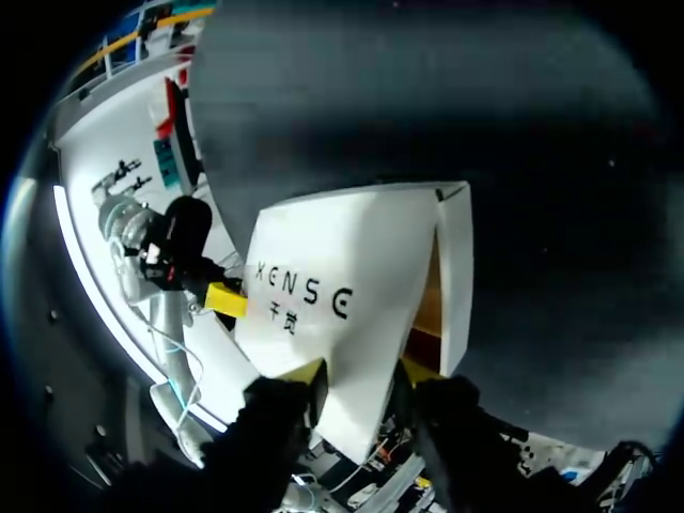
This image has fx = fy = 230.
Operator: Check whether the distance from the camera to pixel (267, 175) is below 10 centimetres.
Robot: No.
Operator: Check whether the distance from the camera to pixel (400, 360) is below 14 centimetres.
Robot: Yes.
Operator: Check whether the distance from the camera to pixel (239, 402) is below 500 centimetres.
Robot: Yes.
